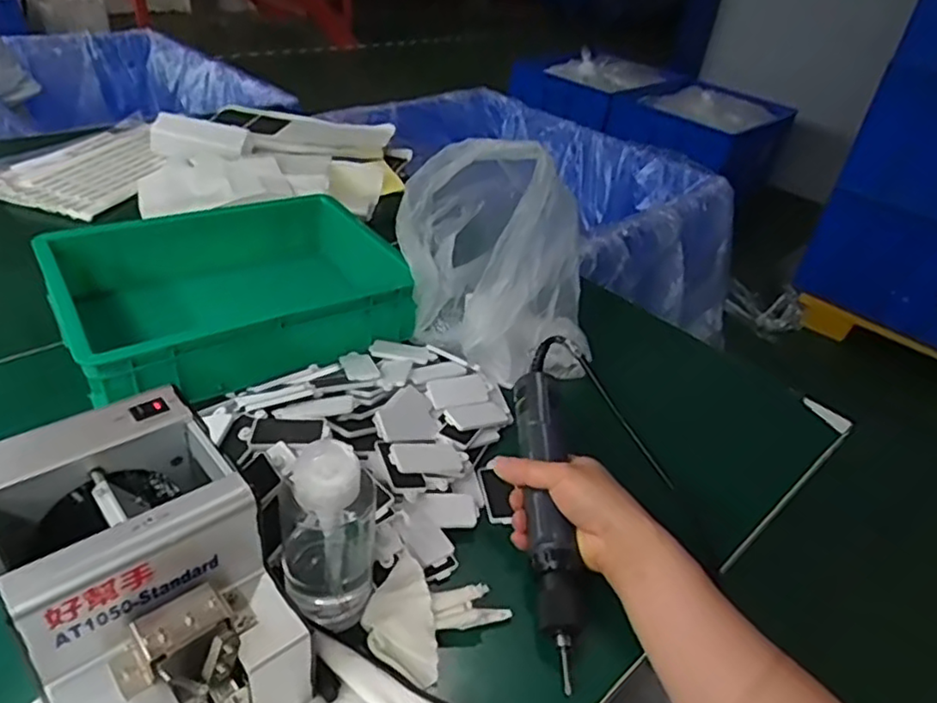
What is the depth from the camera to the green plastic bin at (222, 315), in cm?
73.0
